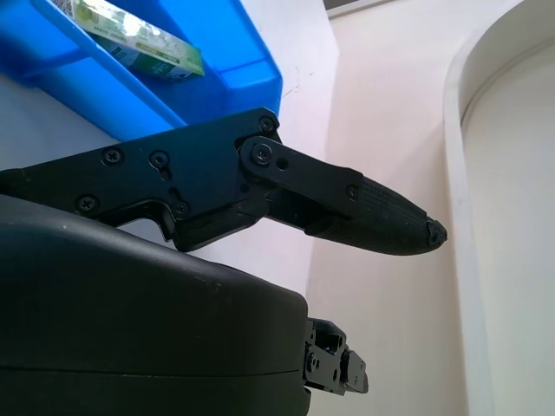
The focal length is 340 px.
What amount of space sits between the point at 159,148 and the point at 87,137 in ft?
0.660

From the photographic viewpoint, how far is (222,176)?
8.7 centimetres

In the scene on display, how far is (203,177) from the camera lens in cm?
8.5

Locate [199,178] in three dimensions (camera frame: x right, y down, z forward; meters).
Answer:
(-0.021, -0.007, 0.085)

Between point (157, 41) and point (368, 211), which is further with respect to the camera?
point (157, 41)

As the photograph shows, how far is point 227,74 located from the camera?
37.1 centimetres

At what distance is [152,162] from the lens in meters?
0.082

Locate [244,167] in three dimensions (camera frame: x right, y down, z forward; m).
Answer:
(-0.010, -0.011, 0.087)

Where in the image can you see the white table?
(400, 285)

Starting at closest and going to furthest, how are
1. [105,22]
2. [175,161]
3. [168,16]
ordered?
1. [175,161]
2. [105,22]
3. [168,16]

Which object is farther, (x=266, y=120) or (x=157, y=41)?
(x=157, y=41)

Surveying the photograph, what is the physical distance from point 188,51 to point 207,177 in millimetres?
255

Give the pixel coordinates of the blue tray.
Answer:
(199, 97)

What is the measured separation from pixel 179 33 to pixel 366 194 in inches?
12.01

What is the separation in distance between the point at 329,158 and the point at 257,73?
0.322 metres

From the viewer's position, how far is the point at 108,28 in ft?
0.722

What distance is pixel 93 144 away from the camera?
0.817 ft

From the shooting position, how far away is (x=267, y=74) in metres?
0.366

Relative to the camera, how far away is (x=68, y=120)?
0.235 metres
